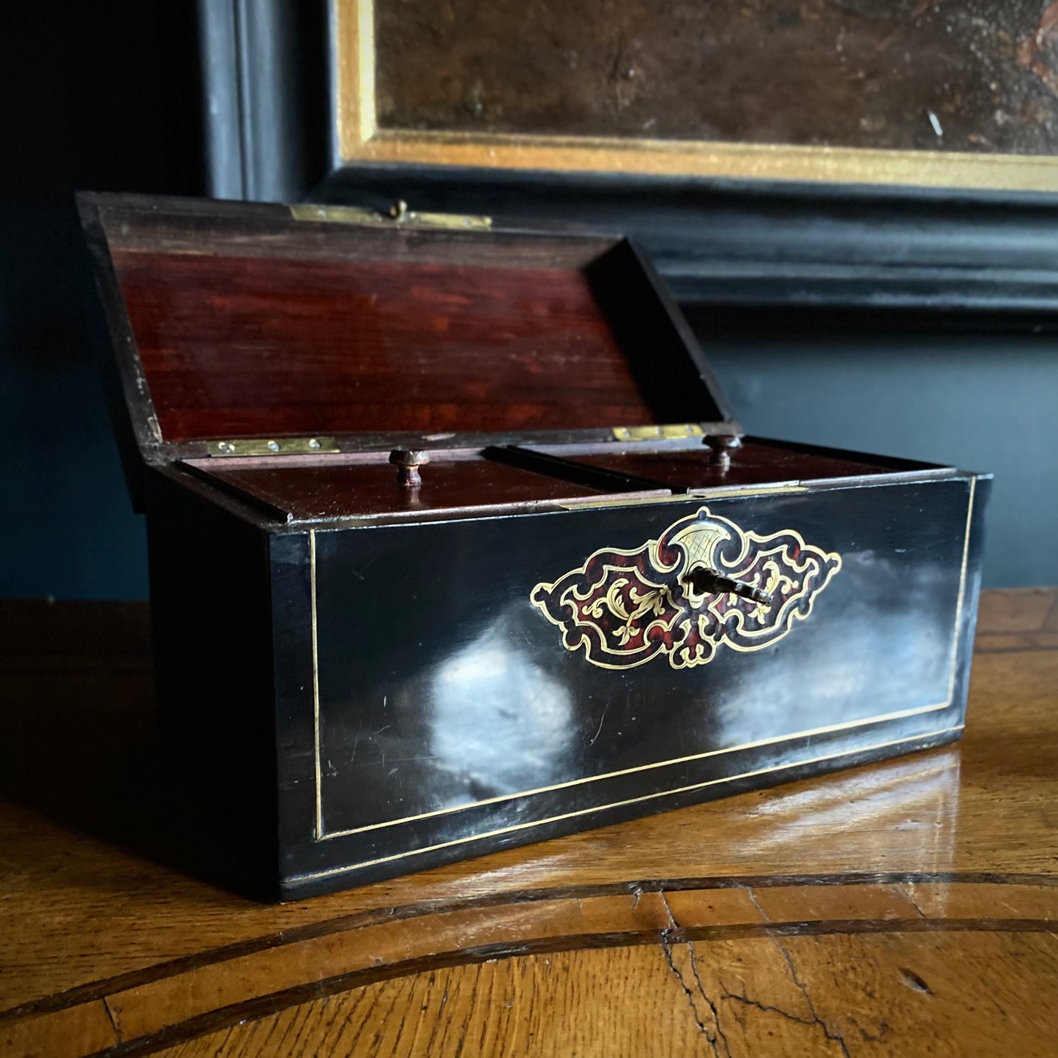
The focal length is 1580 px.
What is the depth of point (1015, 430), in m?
0.74
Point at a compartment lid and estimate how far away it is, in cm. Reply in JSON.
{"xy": [380, 327], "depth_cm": 57.9}
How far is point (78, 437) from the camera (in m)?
0.64
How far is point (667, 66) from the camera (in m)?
0.66
